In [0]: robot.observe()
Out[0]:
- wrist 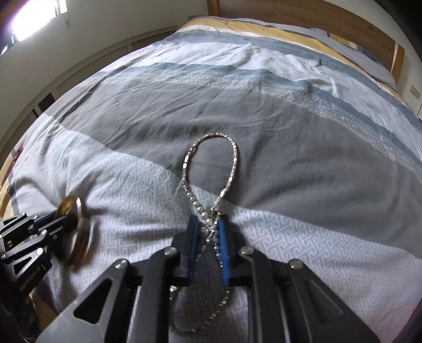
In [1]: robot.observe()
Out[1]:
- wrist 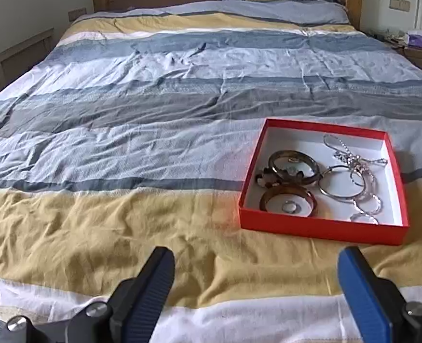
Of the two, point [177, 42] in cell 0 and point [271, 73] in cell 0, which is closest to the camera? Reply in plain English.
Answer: Point [271, 73] in cell 0, by the look of it.
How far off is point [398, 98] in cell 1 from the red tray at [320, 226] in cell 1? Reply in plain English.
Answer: Around 0.512 metres.
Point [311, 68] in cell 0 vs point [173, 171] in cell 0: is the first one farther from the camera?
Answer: Yes.
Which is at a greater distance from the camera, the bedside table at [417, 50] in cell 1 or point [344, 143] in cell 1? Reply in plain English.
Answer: The bedside table at [417, 50] in cell 1 is farther.
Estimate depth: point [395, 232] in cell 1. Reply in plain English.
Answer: Maybe 0.286 metres.
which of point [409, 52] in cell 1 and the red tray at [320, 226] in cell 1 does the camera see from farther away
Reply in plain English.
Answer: My answer is point [409, 52] in cell 1.
